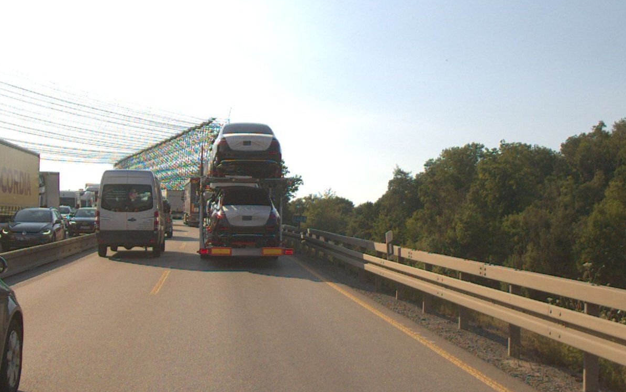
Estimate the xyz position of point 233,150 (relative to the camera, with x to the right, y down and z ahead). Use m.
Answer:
(-2.04, -1.10, 21.54)

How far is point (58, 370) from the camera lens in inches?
309

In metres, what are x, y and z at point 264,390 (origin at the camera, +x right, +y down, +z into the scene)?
(-0.43, 1.61, 7.36)

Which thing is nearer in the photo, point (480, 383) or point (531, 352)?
point (480, 383)

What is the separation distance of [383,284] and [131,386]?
11175 millimetres

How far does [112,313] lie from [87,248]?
18056 millimetres

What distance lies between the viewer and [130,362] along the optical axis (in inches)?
332

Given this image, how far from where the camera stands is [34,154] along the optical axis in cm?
3974

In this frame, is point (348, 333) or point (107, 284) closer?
point (348, 333)

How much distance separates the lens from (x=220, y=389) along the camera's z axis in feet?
24.2

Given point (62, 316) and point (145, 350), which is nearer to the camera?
point (145, 350)

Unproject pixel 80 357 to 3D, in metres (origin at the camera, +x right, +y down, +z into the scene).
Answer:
(-2.41, 1.59, 8.63)

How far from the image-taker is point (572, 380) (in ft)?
27.6

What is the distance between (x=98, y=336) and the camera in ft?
33.1

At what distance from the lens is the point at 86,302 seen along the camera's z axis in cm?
1361

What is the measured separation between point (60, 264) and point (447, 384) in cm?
1675

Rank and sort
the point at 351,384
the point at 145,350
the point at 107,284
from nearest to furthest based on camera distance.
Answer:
the point at 351,384
the point at 145,350
the point at 107,284

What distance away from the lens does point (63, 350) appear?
893 cm

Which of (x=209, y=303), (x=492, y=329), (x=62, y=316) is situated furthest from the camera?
(x=209, y=303)

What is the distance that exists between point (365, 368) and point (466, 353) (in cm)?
152

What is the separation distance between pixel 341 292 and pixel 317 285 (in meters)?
1.46

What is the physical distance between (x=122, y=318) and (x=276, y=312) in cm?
242

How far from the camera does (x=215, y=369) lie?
324 inches
